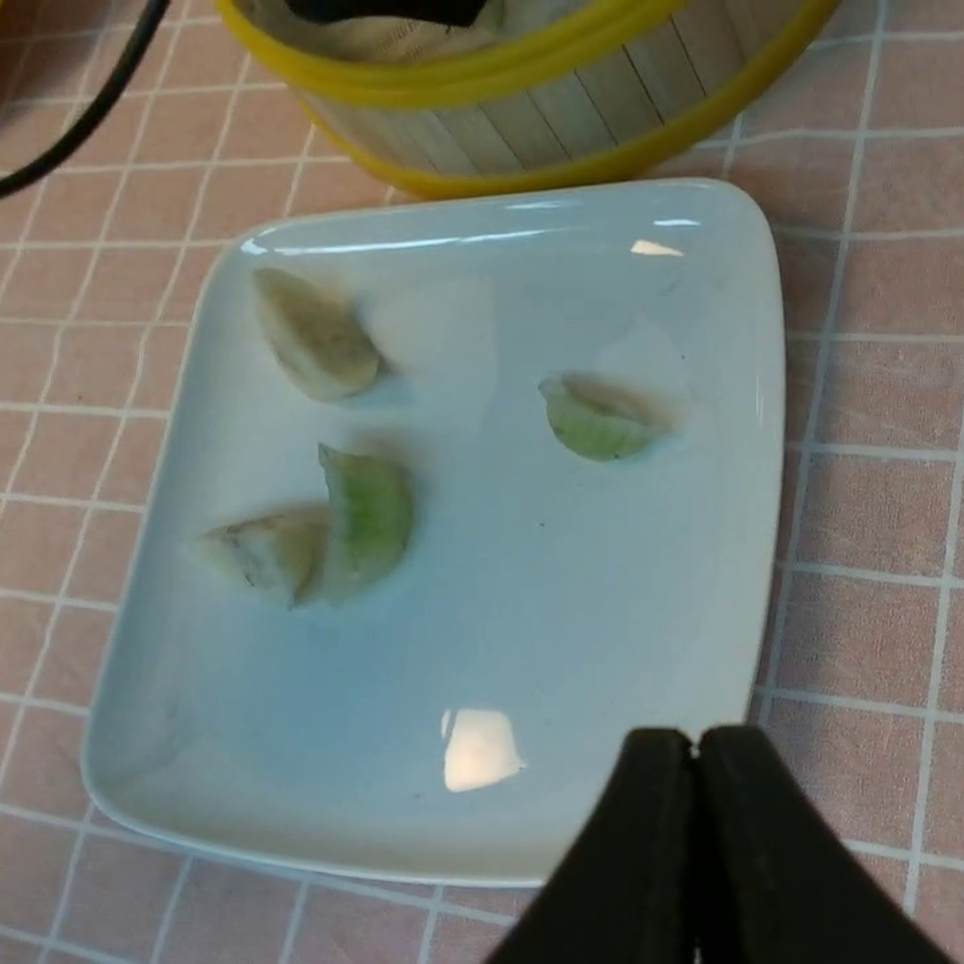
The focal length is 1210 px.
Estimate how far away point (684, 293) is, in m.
0.41
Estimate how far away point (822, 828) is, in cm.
9.4
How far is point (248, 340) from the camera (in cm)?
46.4
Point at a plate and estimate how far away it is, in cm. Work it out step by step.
Pixel: (521, 629)
Edges: (408, 881), (467, 201)
Apparent size = sqrt((467 - 408)**2 + (881 - 201)**2) = 683 px
True size ~ 23.6 cm
Depth = focal length * true size / apparent size = 1210 * 23.6 / 683 = 41.8 cm
